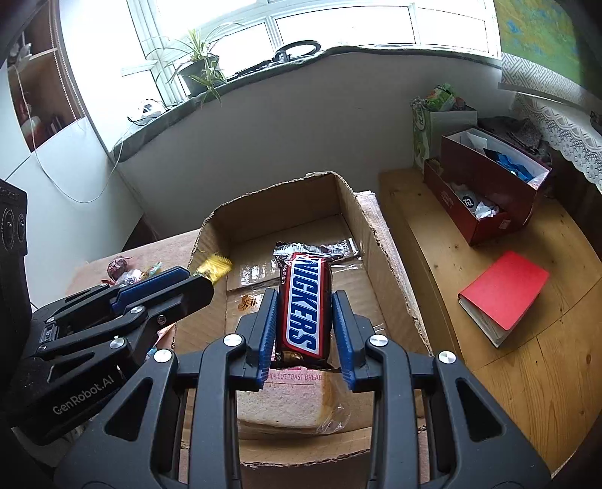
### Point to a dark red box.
(485, 188)

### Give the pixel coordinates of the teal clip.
I can't see the teal clip here.

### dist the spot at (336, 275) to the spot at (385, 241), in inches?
Estimated: 2.7 inches.

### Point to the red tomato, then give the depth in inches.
I can't find the red tomato in this picture.

